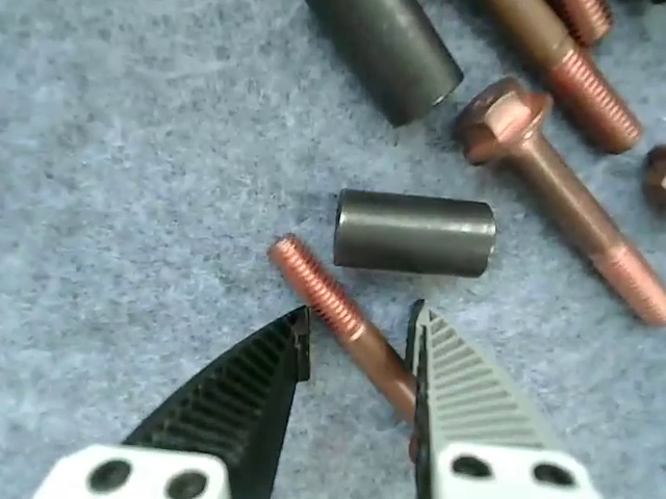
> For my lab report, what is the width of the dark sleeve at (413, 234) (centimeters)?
~1.7 centimeters.
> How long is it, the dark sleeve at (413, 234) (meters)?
~0.033 meters.
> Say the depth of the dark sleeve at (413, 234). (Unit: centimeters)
~9.8 centimeters.
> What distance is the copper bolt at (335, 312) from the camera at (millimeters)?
~104 millimeters.
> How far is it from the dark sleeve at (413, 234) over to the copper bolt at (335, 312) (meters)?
~0.024 meters.
